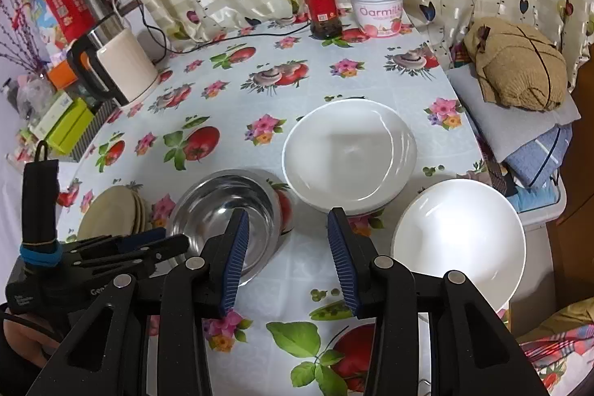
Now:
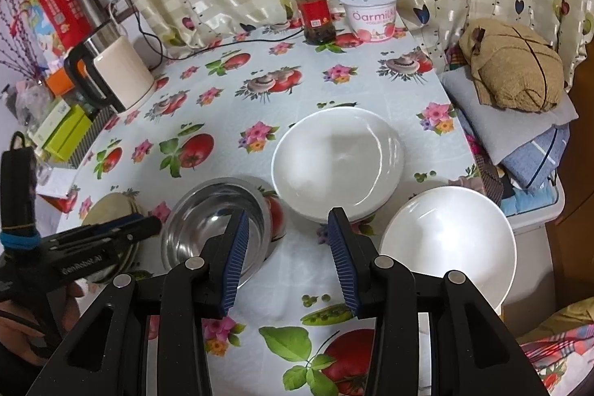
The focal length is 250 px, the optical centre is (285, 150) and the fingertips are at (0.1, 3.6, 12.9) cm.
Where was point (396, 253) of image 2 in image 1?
[404, 248]
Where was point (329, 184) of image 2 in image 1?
[340, 176]
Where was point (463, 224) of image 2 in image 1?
[473, 218]
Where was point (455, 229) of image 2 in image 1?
[466, 223]
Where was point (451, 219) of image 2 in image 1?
[462, 212]
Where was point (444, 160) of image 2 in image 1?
[452, 155]
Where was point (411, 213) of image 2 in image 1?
[422, 207]
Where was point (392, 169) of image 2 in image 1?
[404, 162]
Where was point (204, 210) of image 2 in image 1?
[210, 203]
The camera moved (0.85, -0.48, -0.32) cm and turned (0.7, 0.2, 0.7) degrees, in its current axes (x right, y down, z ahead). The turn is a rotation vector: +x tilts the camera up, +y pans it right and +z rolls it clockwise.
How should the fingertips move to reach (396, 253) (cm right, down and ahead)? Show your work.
Same point in image 1: (404, 248)
Lens distortion: too large to triangulate
Depth by eye ≈ 15.8 cm
Right of the camera ≈ 8.1 cm
Down from the camera ≈ 7.5 cm
From the fingertips = (right, down, depth) - fingertips = (8.1, 7.5, 15.8) - (0.1, 3.6, 12.9) = (8.0, 3.9, 2.9) cm
Between the fingers? no
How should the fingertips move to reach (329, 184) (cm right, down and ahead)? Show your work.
Same point in image 1: (340, 176)
Lens distortion: too large to triangulate
Depth by eye ≈ 21.2 cm
Right of the camera = (x - centre x) · depth / focal length = (329 - 285) · 21.2 / 250 = 3.7 cm
Down from the camera = (y - centre y) · depth / focal length = (184 - 150) · 21.2 / 250 = 2.9 cm
From the fingertips = (right, down, depth) - fingertips = (3.7, 2.9, 21.2) - (0.1, 3.6, 12.9) = (3.6, -0.7, 8.3) cm
Between the fingers? no
